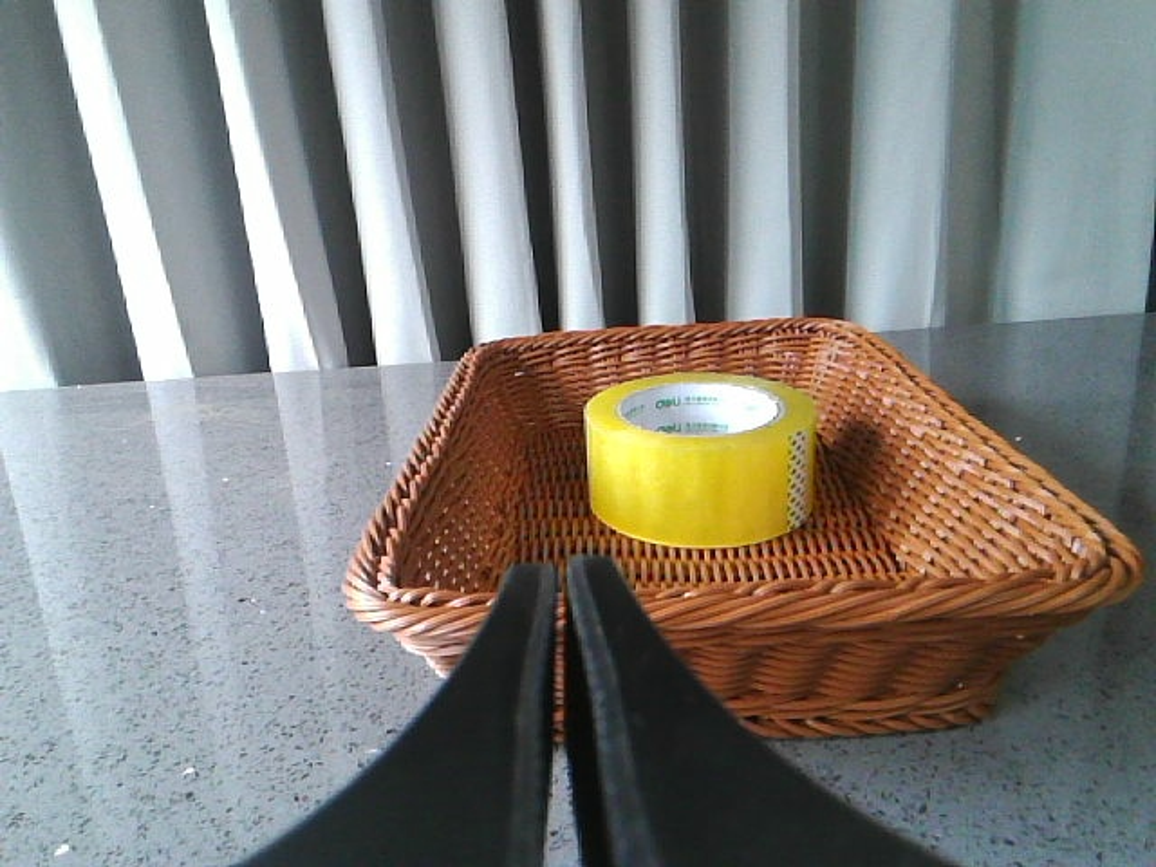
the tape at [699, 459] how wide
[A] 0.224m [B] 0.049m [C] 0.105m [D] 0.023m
[C] 0.105m
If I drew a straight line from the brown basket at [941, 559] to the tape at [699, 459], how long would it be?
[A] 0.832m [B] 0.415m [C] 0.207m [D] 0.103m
[D] 0.103m
